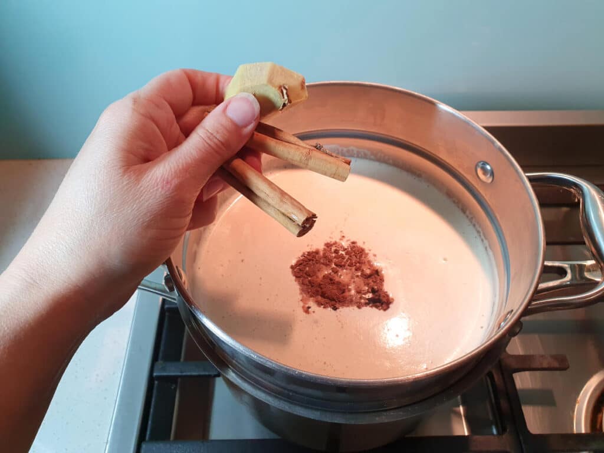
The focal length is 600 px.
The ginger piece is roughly 1.0 inches across.
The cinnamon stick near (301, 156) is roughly 0.4 inches across.
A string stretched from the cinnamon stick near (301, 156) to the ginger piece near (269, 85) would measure 1.3 inches.
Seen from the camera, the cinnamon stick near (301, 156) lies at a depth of 10.8 inches.
